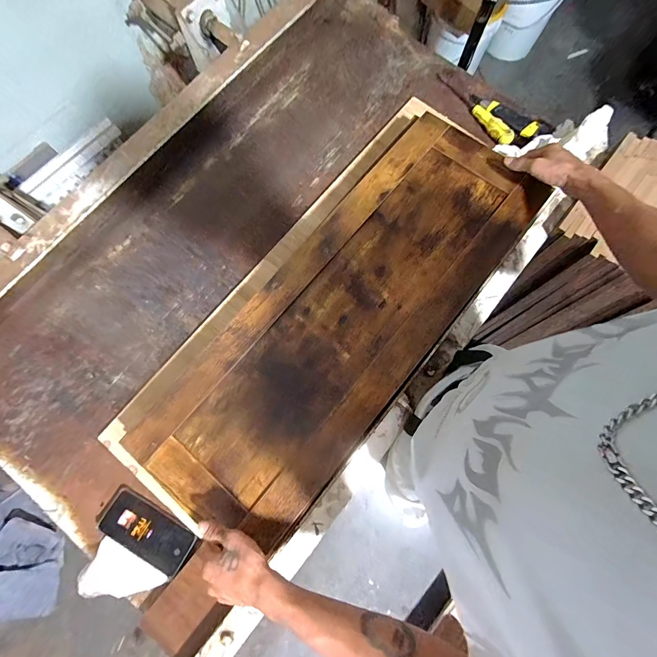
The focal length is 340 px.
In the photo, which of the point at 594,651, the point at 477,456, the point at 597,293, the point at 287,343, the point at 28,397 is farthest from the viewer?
the point at 597,293

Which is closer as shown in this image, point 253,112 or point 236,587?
point 236,587

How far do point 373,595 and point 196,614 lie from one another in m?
1.031

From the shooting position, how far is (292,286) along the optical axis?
0.625 metres

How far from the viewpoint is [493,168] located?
0.663m

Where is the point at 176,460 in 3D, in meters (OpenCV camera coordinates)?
(-0.247, 0.215, 0.556)

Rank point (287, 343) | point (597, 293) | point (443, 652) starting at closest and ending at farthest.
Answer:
point (443, 652)
point (287, 343)
point (597, 293)

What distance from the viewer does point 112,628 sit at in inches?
51.14

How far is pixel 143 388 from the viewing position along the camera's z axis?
2.207ft

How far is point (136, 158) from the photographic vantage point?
2.450 feet

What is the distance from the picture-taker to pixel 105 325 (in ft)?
2.293

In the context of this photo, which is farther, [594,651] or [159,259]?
[159,259]

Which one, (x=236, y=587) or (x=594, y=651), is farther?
(x=236, y=587)

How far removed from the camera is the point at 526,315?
39.77 inches

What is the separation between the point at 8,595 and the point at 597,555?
1.941 meters

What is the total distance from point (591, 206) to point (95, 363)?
3.005 feet

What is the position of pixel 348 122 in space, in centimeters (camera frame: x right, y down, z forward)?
(4.8, -49.2, 81.6)

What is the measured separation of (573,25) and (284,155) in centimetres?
227.7

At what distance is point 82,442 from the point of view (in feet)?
2.145

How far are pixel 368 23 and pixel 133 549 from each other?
126.6cm

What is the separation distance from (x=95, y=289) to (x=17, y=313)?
15.2 centimetres

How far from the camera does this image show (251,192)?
755mm

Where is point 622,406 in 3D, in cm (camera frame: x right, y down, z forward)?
(18.1, 4.8, 21.0)
